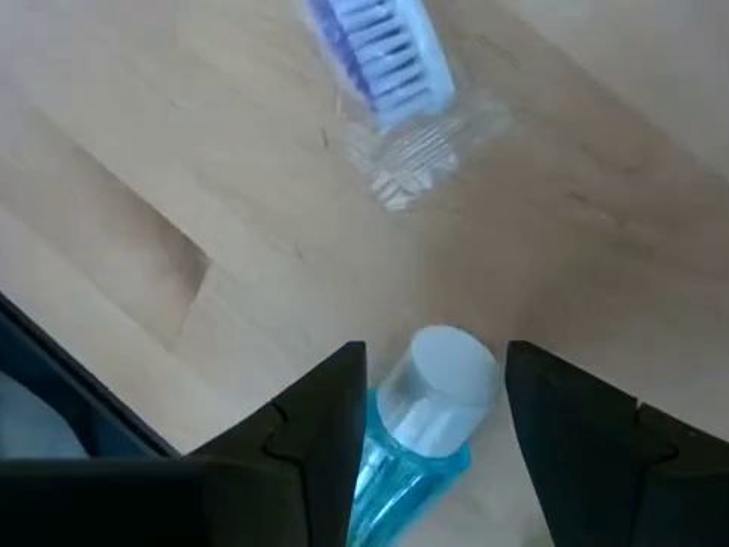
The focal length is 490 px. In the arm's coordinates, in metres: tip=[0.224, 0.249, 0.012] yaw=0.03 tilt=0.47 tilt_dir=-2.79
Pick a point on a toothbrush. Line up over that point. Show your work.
Toothbrush: at (378, 32)
Spot straight below the gripper: (457, 328)
Offset right in the image ≈ -0.016 m
Offset up in the image ≈ 0.066 m
Image right, in the arm's axes = (cos(yaw), sin(yaw)) = (cos(0.03), sin(0.03)) = (1.000, 0.030)
Image up, in the arm's axes = (-sin(yaw), cos(yaw)) = (-0.030, 1.000)
Move = offset right × image right + offset up × image up = -0.016 × (1.000, 0.030) + 0.066 × (-0.030, 1.000) = (-0.018, 0.066) m
New position = tip + move = (0.224, 0.249) + (-0.018, 0.066) = (0.206, 0.315) m
Distance to move = √((-0.018)² + 0.066²) = 0.068 m
Lined up before the move (within 0.02 m)? 0.068 ≥ 0.02, so no
